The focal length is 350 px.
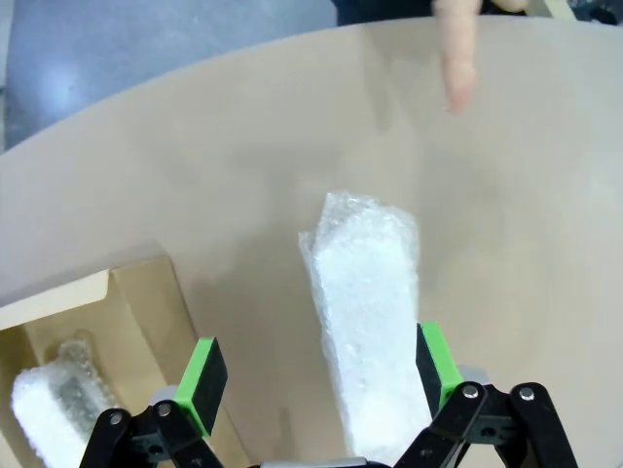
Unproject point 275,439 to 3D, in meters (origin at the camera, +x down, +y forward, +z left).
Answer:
(0.170, 0.268, 0.033)

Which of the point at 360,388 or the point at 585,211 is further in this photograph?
the point at 585,211

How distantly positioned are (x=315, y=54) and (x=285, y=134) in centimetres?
7.2

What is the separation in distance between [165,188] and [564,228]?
346 millimetres

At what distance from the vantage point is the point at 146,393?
0.26 m

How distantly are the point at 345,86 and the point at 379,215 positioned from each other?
0.13 metres

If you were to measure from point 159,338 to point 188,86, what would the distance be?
19.2 centimetres

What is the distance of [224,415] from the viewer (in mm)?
257

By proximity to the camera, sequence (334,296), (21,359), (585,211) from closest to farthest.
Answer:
(334,296), (21,359), (585,211)

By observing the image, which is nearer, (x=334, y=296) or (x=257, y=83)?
(x=334, y=296)

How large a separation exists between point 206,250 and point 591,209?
354 mm

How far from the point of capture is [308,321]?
0.868 feet

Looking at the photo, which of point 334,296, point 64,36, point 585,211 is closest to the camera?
point 334,296

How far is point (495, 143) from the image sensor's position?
263 millimetres

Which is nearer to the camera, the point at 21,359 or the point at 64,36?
the point at 21,359

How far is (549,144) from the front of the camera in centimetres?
26.5

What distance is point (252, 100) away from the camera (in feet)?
0.84

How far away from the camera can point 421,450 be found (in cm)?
7.3

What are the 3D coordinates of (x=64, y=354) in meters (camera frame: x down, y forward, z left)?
(0.096, 0.234, 0.210)

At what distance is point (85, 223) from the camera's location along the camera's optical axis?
0.26 metres

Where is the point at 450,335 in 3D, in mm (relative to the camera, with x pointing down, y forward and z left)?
(79, 269, -111)

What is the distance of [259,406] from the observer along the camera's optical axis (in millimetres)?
266

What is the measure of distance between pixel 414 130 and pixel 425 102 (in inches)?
1.05
